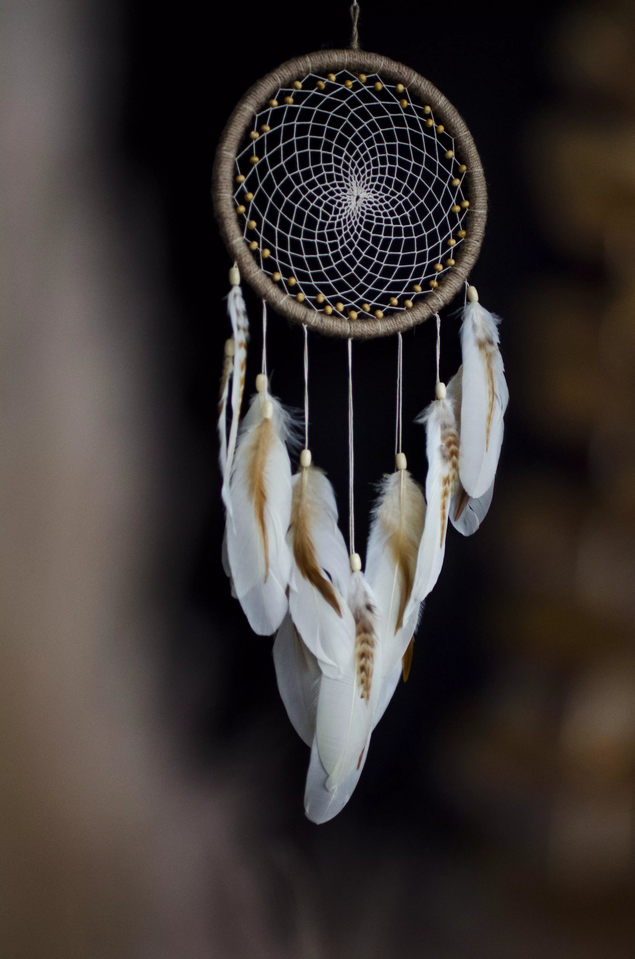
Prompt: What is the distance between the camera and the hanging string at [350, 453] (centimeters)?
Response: 55.8 cm

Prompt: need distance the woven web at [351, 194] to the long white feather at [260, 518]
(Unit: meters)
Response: 0.195 m

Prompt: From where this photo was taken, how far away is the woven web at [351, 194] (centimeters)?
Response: 52.9 cm

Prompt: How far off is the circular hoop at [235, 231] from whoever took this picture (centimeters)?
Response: 50.6 cm

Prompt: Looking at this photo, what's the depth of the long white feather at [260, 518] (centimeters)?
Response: 51.3 cm

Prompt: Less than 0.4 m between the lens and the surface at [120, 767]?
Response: No

